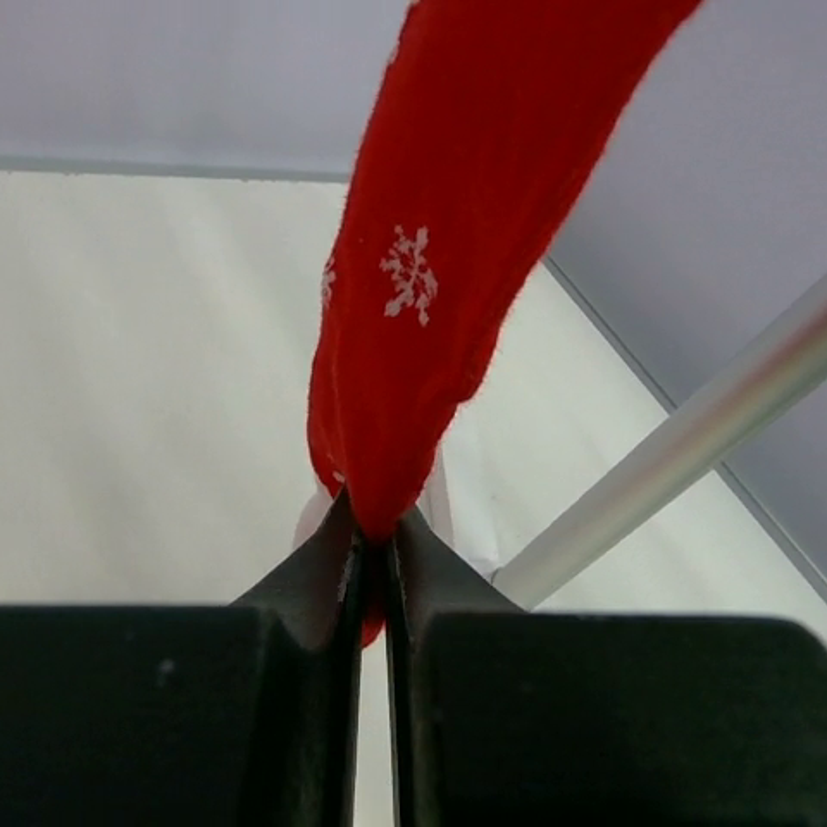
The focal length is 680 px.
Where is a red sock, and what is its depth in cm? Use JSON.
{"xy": [502, 95], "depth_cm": 10.3}
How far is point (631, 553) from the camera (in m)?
0.448
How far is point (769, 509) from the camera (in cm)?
62.3
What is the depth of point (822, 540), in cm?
59.6
